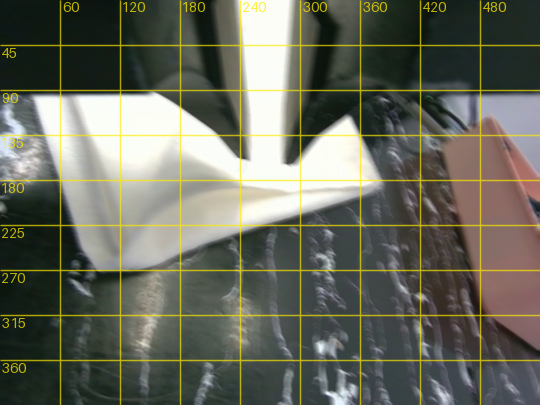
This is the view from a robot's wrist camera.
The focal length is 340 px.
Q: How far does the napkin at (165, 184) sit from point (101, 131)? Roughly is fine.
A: 4 cm
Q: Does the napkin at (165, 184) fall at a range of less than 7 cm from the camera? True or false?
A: false
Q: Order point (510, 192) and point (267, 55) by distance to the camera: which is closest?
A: point (267, 55)
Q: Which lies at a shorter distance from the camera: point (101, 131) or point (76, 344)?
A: point (76, 344)
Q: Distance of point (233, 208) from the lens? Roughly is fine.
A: 19 cm
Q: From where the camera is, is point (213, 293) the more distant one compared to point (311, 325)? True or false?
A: false
